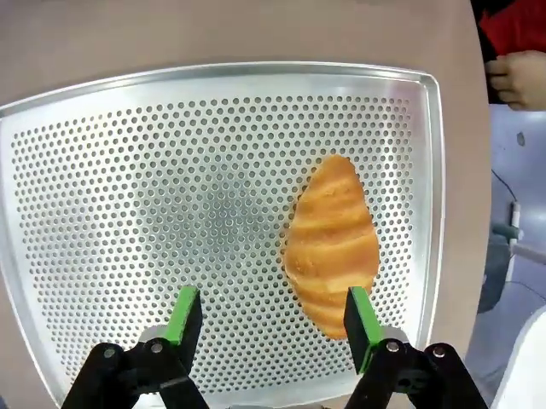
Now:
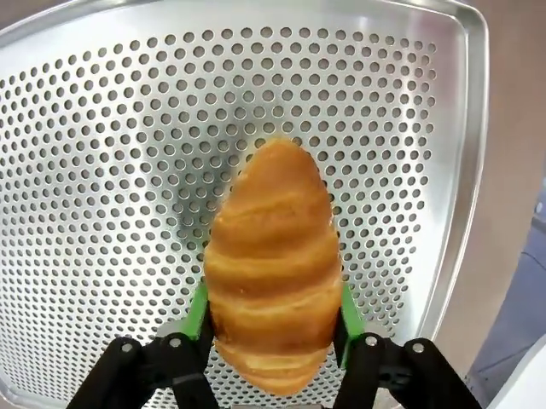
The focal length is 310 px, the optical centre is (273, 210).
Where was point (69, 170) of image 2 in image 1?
[189, 176]
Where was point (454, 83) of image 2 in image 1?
[420, 122]
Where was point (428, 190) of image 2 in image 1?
[413, 188]
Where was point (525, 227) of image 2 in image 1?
[486, 214]
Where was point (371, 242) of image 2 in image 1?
[382, 224]
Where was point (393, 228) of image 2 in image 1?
[394, 215]
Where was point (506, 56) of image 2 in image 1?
[453, 101]
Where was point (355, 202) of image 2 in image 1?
[370, 197]
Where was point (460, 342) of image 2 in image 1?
[456, 312]
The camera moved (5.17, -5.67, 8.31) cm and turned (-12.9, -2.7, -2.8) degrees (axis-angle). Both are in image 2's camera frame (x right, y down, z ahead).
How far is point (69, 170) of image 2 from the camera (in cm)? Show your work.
Same point in image 1: (189, 176)
Lens distortion: too large to triangulate
Depth ~ 12.9 cm
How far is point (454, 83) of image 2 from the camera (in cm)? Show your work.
Same point in image 1: (420, 122)
Lens distortion: too large to triangulate
Depth ~ 13.1 cm
